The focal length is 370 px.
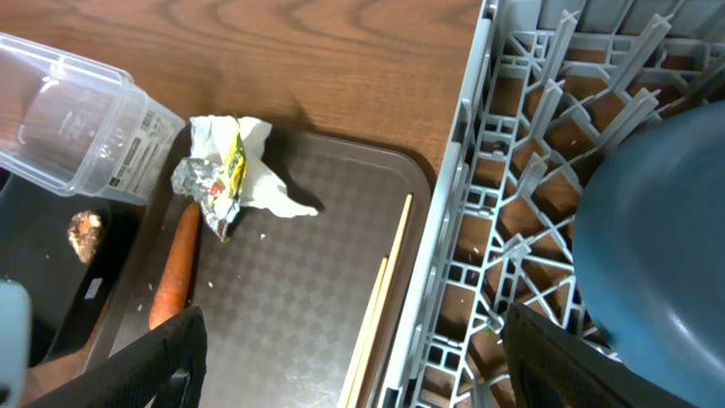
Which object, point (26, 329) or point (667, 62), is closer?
point (26, 329)

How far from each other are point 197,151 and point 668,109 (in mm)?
436

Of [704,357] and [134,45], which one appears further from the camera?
[134,45]

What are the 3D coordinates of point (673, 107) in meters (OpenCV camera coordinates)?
(0.248, -0.075, 0.287)

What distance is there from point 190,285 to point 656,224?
39.1 cm

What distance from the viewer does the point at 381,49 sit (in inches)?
15.47

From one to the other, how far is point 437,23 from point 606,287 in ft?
0.976

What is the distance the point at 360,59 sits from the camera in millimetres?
397

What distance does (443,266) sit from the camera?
28.2cm

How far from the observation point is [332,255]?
1.143 feet

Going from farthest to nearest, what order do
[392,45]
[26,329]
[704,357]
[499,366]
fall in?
[392,45]
[26,329]
[704,357]
[499,366]

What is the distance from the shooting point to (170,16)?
1.633 feet

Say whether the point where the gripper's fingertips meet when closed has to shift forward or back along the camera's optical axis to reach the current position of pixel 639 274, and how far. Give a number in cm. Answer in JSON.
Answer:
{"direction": "forward", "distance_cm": 9.7}

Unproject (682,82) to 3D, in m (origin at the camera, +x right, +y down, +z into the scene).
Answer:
(0.254, -0.094, 0.286)

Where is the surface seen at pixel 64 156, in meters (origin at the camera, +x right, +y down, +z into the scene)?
(-0.391, -0.060, 0.483)

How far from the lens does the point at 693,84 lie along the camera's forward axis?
28.1 cm

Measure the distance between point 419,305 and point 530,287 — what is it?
107 millimetres

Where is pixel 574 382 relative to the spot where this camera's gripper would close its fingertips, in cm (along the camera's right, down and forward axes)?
(3.5, -0.6, -3.6)

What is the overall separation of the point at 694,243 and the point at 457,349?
16.9cm

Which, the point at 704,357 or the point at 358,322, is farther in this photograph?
the point at 358,322

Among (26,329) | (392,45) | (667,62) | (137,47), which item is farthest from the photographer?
(137,47)

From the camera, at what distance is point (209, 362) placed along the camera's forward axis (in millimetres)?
78

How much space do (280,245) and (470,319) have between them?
0.622ft

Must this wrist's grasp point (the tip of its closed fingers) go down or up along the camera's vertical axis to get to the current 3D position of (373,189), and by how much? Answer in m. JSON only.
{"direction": "up", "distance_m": 0.047}

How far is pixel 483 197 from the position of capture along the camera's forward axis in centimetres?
31.0

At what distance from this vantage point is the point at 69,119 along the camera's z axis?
19.66 inches

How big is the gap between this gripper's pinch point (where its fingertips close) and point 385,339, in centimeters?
23.4
